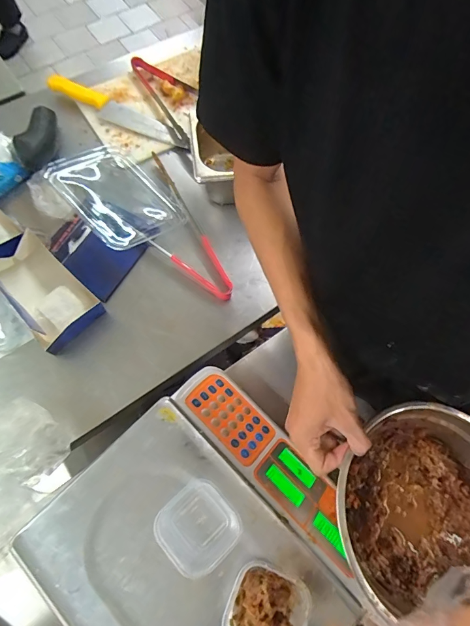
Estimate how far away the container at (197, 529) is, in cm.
40.9
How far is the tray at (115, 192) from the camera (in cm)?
68.7
